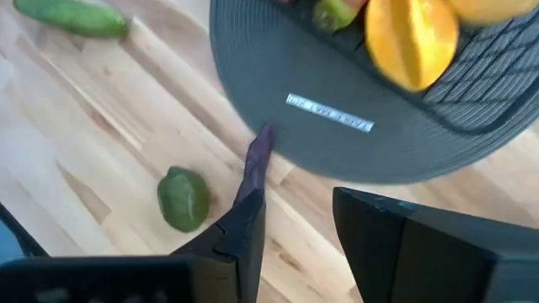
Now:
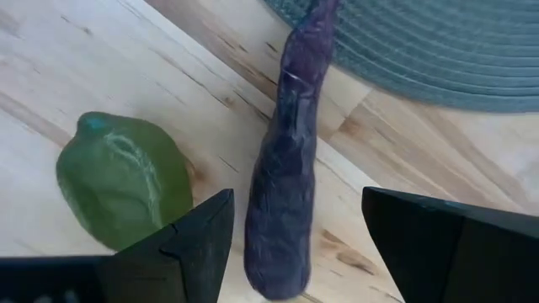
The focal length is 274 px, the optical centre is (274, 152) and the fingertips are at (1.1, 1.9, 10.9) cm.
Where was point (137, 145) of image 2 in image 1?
[188, 181]
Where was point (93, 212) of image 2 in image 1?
[167, 208]
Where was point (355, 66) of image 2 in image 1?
[286, 155]
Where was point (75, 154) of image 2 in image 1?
[164, 183]
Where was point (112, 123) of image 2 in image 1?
[181, 171]
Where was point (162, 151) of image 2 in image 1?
[198, 184]
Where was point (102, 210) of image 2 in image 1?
[171, 207]
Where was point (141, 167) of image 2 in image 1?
[188, 189]
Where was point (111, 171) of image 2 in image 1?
[176, 190]
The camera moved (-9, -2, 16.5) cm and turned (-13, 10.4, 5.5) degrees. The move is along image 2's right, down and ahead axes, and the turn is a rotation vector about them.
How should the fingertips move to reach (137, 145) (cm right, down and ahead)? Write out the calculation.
In image 1: (188, 181)
Lens distortion: small
Without the rotation = (188, 181) rotated by (13, -10.4, -5.5) degrees = (130, 130)
Disparity in y = 130 - 145 = -15 px
Pixels from centre = 130 - 152 = -22 px
Depth = (focal length × move down - pixels from centre × move ahead) / disparity = (274 × (-2) - (-22) × 16.5) / (-15) = (-548 - (-363)) / (-15) = -185 / (-15) = 12.3 cm
Right of the camera = (x - centre x) × depth / focal length = (137 - 274) × 12.3 / 274 = -6.2 cm
Down from the camera = (y - centre y) × depth / focal length = (145 - 152) × 12.3 / 274 = -0.3 cm
From the fingertips = (right, down, depth) - fingertips = (-6.2, -0.3, 12.3) - (1.1, 1.9, 10.9) = (-7.3, -2.2, 1.4) cm
Would closing now pinch that exact spot? no
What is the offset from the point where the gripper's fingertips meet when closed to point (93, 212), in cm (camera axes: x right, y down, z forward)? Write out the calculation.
In image 1: (167, 208)
Lens distortion: small
Without the rotation = (167, 208) rotated by (13, -10.4, -5.5) degrees = (112, 160)
Disparity in y = 160 - 212 = -52 px
Pixels from centre = 160 - 152 = 8 px
Depth = (focal length × move down - pixels from centre × move ahead) / disparity = (274 × (-2) - 8 × 16.5) / (-52) = (-548 - 132) / (-52) = -680 / (-52) = 13.1 cm
Right of the camera = (x - centre x) × depth / focal length = (93 - 274) × 13.1 / 274 = -8.7 cm
Down from the camera = (y - centre y) × depth / focal length = (212 - 152) × 13.1 / 274 = 2.9 cm
From the fingertips = (right, down, depth) - fingertips = (-8.7, 2.9, 13.1) - (1.1, 1.9, 10.9) = (-9.8, 1.0, 2.2) cm
Would closing now pinch that exact spot? no
